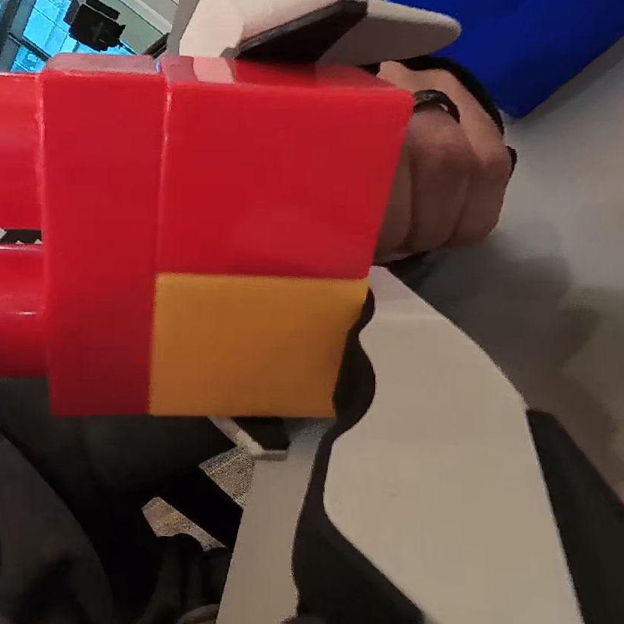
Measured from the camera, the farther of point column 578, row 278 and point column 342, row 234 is point column 578, row 278.
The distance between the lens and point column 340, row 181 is 103 millimeters.
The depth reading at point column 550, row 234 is 289 millimeters.
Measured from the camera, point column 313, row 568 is 76 millimeters away.
